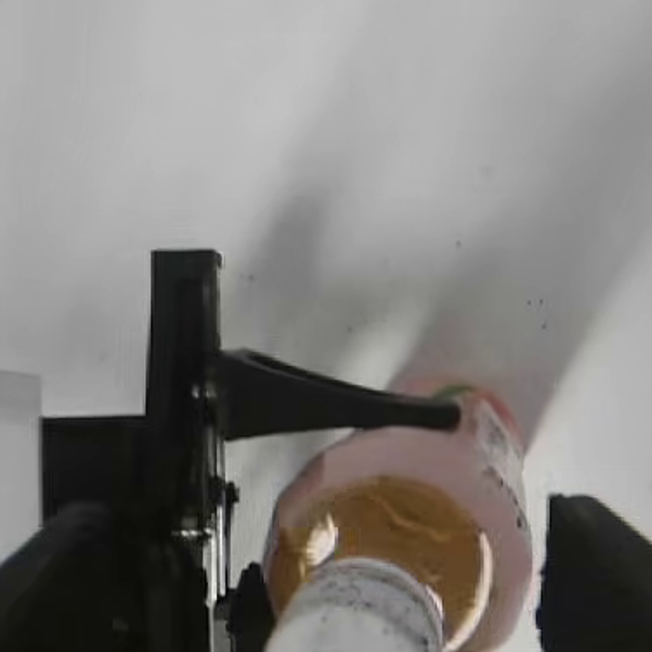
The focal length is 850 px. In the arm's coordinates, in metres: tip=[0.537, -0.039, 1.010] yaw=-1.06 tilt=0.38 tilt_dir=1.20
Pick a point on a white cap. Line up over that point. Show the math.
White cap: at (356, 642)
Spot straight below the gripper: (395, 466)
Offset right in the image ~ 0.002 m
Offset up in the image ~ -0.017 m
Image right, in the arm's axes = (cos(yaw), sin(yaw)) = (cos(-1.06), sin(-1.06)) = (0.489, -0.872)
Image up, in the arm's axes = (-sin(yaw), cos(yaw)) = (0.872, 0.489)
Move = offset right * image right + offset up * image up = 0.002 * (0.489, -0.872) + (-0.017) * (0.872, 0.489) = (-0.014, -0.010) m
Target = tip + move = (0.537, -0.039) + (-0.014, -0.010) = (0.523, -0.049) m
Length of the move = sqrt((-0.014)**2 + (-0.010)**2) = 0.017 m
Already lined up (within 0.02 m)? 0.017 < 0.02, so yes
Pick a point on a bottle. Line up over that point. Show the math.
Bottle: at (413, 628)
Spot straight below the gripper: (395, 466)
Offset right in the image ~ 0.010 m
Offset up in the image ~ -0.015 m
Image right, in the arm's axes = (cos(yaw), sin(yaw)) = (cos(-1.06), sin(-1.06)) = (0.489, -0.872)
Image up, in the arm's axes = (-sin(yaw), cos(yaw)) = (0.872, 0.489)
Move = offset right * image right + offset up * image up = 0.010 * (0.489, -0.872) + (-0.015) * (0.872, 0.489) = (-0.008, -0.016) m
Target = tip + move = (0.537, -0.039) + (-0.008, -0.016) = (0.529, -0.055) m
Length of the move = sqrt((-0.008)**2 + (-0.016)**2) = 0.018 m
Already lined up (within 0.02 m)? 0.018 < 0.02, so yes
